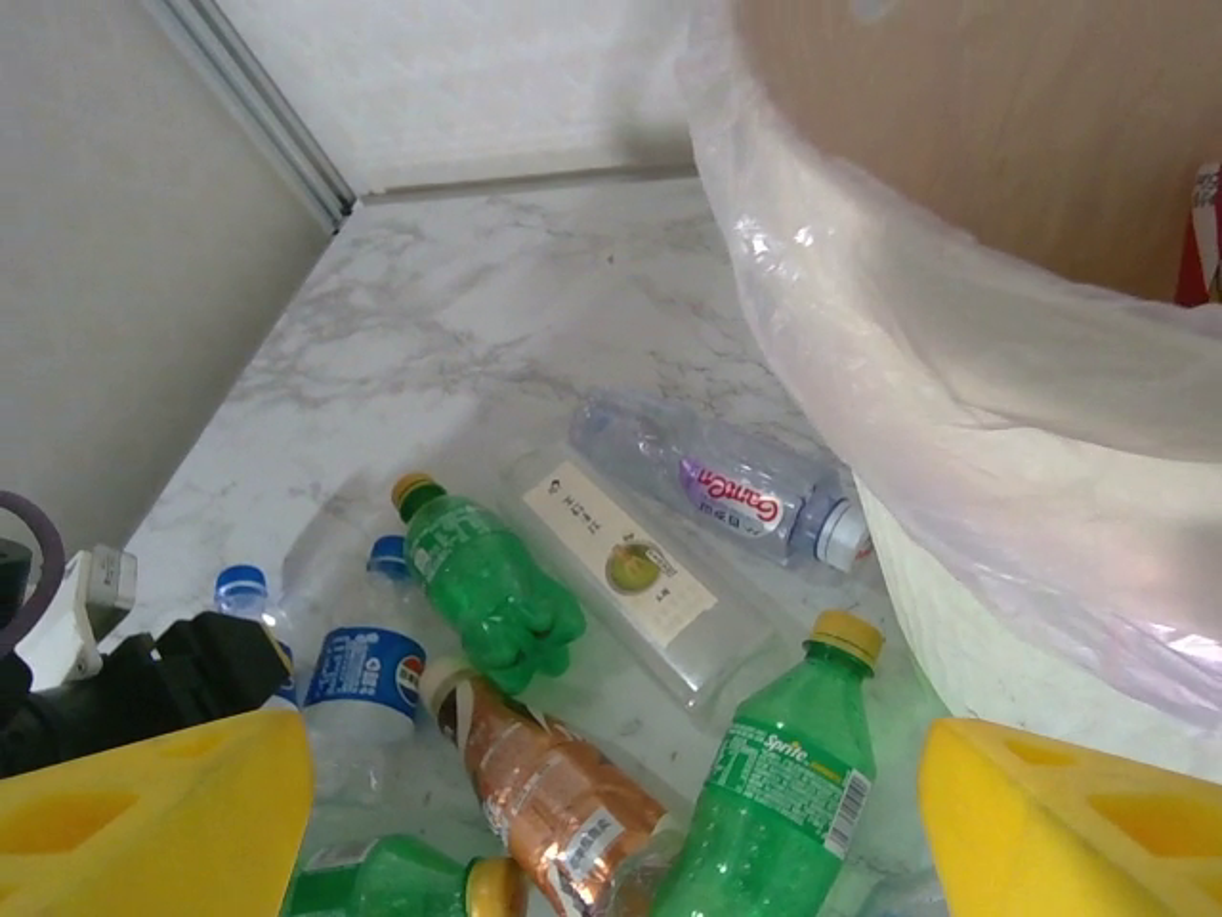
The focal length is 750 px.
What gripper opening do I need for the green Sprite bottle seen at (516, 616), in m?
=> approximately 0.057 meters
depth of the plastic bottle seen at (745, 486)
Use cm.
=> approximately 37.1 centimeters
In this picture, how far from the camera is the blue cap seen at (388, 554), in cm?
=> approximately 44.9 centimeters
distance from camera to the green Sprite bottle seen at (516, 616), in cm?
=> approximately 37.5 centimeters
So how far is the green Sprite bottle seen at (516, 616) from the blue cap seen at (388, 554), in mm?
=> approximately 115 millimeters
